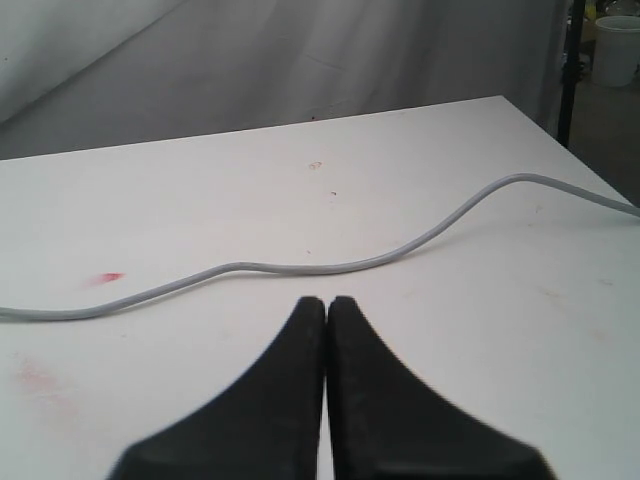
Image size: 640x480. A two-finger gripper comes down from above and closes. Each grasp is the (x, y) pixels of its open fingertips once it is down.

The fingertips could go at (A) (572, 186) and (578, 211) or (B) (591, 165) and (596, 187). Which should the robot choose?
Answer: A

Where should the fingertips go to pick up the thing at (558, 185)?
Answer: [[572, 213], [579, 184]]

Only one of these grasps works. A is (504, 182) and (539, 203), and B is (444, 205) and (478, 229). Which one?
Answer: B

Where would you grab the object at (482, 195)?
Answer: [[452, 209], [474, 223]]

